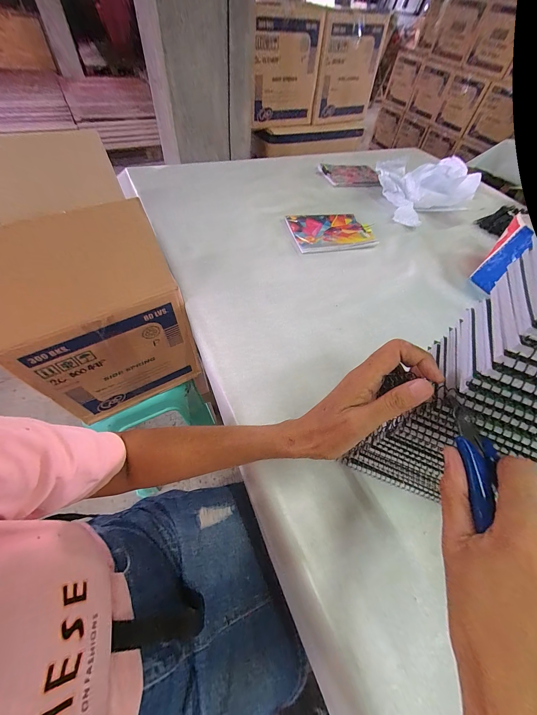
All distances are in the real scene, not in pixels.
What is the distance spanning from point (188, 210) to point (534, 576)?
2.680ft

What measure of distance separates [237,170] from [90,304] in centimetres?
65.7

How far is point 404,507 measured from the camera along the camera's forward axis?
33.9 centimetres

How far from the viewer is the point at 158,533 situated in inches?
16.33

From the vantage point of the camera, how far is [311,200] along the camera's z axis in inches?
28.71

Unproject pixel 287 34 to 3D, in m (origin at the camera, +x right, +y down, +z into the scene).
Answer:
(0.053, -0.893, 0.735)

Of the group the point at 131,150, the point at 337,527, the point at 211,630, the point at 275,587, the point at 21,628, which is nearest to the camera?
the point at 21,628

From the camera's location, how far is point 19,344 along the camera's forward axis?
0.371m

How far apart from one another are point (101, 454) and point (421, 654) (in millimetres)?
375

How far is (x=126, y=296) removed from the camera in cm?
42.3

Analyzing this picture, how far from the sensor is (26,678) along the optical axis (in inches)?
6.68

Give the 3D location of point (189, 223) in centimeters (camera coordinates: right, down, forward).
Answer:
(-18.9, -32.2, 63.9)

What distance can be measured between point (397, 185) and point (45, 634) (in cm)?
97.1

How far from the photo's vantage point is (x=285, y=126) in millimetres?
930

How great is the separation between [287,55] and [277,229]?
1.856ft

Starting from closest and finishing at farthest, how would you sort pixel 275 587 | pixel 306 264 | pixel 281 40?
pixel 275 587 → pixel 306 264 → pixel 281 40

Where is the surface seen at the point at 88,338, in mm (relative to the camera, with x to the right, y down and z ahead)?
(-288, -31, 425)

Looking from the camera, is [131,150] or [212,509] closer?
[212,509]

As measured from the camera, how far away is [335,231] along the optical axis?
66.1cm

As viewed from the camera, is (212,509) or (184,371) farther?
(184,371)

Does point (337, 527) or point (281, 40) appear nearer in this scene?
point (337, 527)

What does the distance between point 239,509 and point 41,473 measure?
1.157 feet

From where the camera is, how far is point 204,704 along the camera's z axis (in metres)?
0.321
